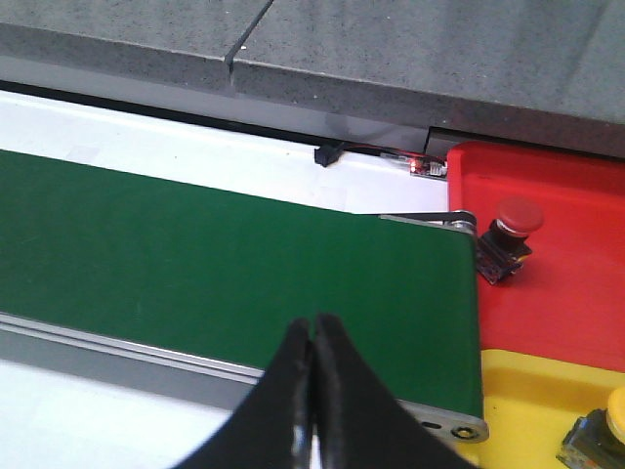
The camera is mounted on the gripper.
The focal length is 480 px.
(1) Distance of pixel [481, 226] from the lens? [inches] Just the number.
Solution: 19.2
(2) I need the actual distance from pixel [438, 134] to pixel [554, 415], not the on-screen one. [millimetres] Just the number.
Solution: 297
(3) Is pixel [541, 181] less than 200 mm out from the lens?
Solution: No
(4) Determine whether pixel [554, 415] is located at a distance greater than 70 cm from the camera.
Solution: No
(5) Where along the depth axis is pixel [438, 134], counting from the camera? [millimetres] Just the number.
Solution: 528
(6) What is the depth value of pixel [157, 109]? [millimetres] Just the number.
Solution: 589
